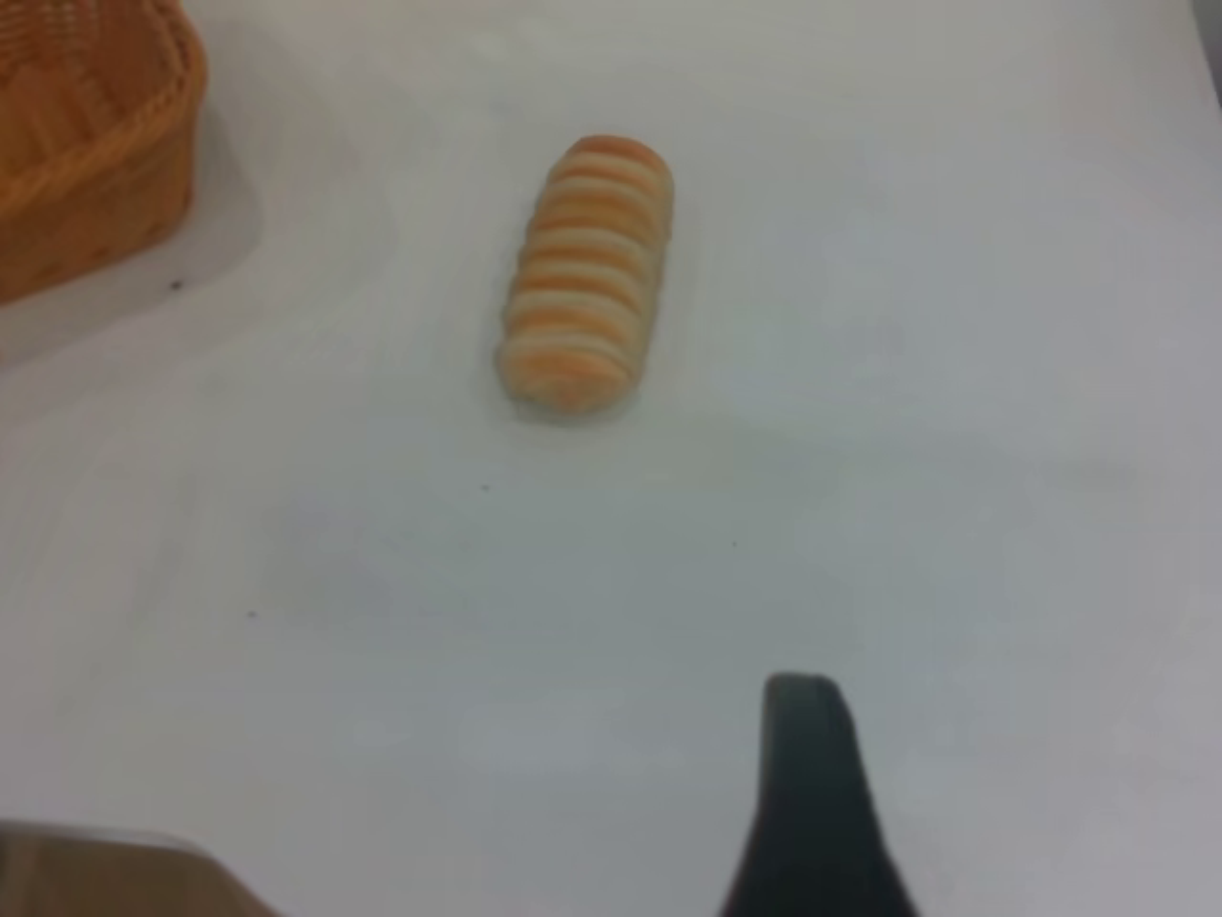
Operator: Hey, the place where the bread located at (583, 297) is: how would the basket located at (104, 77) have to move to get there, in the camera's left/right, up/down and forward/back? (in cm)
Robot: Right 23.6 cm / down 11.9 cm / back 8.4 cm
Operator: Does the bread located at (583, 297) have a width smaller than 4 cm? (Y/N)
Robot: N
